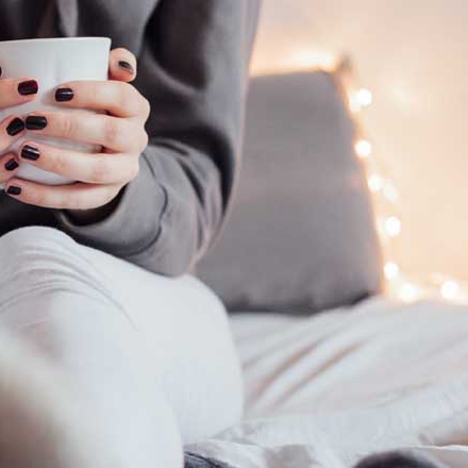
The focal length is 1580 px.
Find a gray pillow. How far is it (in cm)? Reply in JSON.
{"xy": [297, 205], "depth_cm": 213.9}
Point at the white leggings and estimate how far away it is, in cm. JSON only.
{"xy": [27, 285], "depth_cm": 110.4}
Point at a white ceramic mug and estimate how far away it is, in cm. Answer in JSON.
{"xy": [19, 65], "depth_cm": 116.0}
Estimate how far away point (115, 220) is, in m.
1.334
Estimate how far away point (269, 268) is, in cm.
210.7
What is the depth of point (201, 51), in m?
1.530
